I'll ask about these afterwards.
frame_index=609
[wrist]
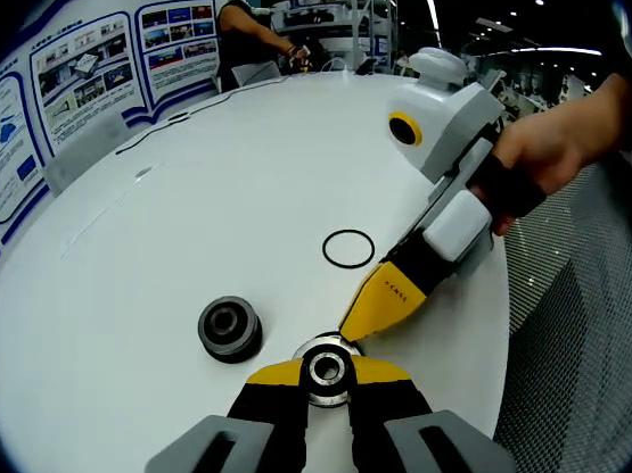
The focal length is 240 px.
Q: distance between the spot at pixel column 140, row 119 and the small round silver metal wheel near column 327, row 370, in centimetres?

About 240.8 centimeters, straight-line.

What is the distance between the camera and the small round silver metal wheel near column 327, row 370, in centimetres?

About 12.1 centimeters.

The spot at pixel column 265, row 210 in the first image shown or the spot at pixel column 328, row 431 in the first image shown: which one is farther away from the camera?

The farther one is the spot at pixel column 265, row 210 in the first image shown.

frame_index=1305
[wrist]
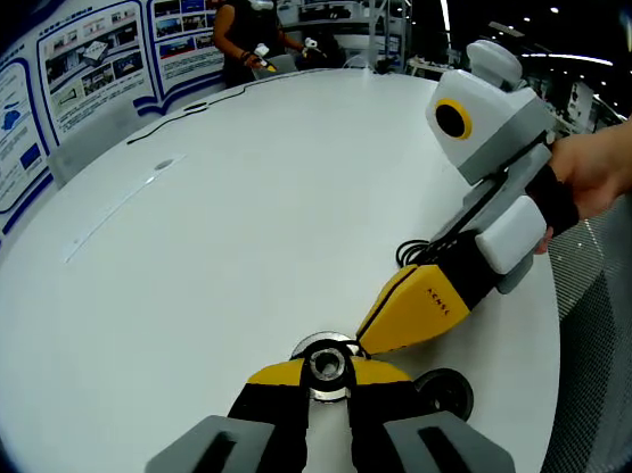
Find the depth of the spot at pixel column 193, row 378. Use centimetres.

It's 12.7 centimeters away.

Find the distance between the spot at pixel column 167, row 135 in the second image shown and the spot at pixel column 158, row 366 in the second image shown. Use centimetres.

roughly 60.6 centimeters

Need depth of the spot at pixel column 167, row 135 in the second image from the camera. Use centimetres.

52.1 centimeters or so.

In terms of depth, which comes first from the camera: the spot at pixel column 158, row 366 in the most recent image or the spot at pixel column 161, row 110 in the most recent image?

the spot at pixel column 158, row 366 in the most recent image

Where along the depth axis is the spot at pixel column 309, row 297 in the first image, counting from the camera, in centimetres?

Looks like 17.3 centimeters.

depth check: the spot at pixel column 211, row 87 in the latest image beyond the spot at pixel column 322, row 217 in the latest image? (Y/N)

Y

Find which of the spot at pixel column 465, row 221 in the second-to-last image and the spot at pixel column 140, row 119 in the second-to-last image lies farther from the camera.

That would be the spot at pixel column 140, row 119 in the second-to-last image.

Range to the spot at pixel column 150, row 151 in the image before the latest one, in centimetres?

The depth is 49.9 centimeters.

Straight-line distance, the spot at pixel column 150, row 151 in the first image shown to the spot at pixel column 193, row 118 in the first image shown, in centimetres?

I get 26.3 centimeters.

